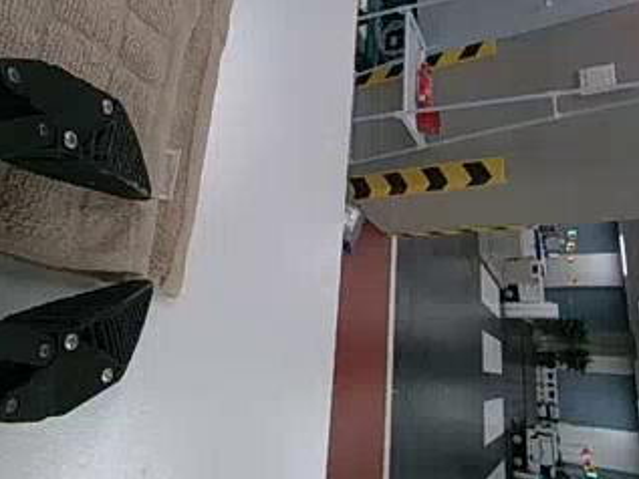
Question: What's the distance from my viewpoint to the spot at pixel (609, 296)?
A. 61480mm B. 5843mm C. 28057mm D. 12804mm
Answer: D.

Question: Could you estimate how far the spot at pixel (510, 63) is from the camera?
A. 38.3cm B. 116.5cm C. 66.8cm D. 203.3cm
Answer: D.

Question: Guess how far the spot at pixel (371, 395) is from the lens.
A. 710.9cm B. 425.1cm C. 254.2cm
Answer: C.

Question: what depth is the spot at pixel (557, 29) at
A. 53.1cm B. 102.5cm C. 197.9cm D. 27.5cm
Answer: C.

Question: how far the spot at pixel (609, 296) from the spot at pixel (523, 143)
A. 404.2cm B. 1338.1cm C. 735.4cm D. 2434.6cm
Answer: B.

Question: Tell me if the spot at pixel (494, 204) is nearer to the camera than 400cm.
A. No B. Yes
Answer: B.

